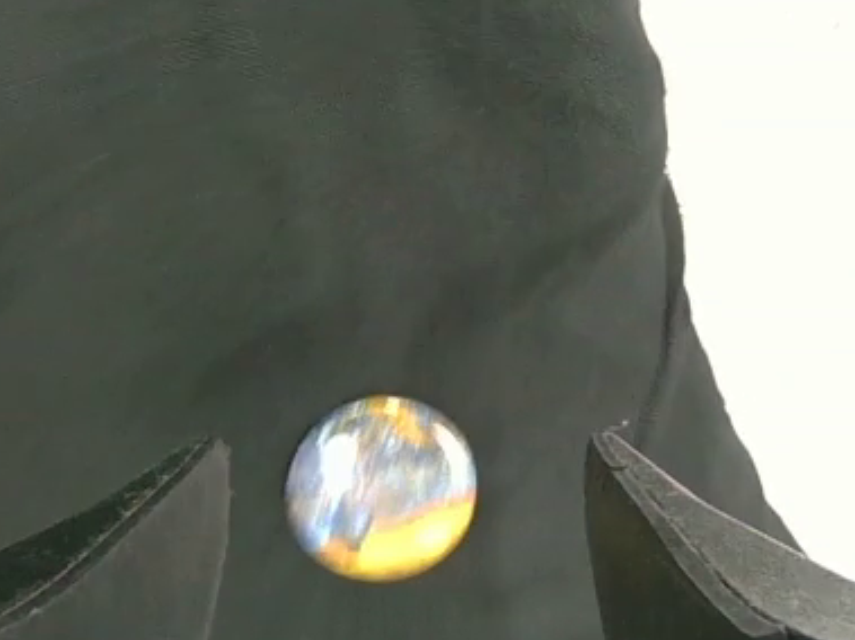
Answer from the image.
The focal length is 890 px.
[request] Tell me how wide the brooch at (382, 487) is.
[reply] ~4.9 cm
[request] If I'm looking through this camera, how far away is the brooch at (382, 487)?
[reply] ~21.9 cm
